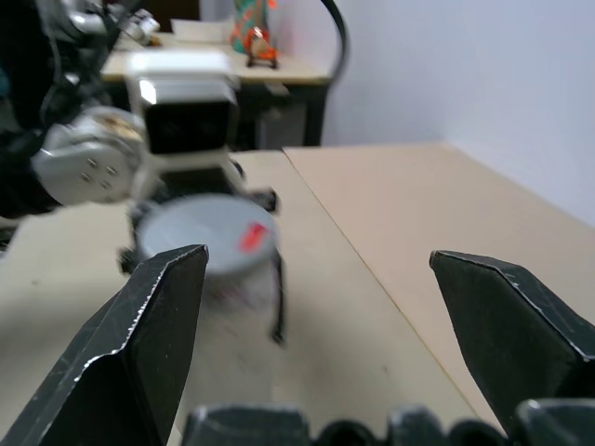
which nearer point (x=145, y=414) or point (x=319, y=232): Point (x=145, y=414).
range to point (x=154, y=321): 7 centimeters.
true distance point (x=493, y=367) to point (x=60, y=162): 25 centimeters.
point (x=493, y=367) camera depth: 8 centimeters.
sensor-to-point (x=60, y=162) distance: 23 centimeters.
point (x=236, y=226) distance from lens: 14 centimeters.
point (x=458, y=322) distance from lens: 9 centimeters.
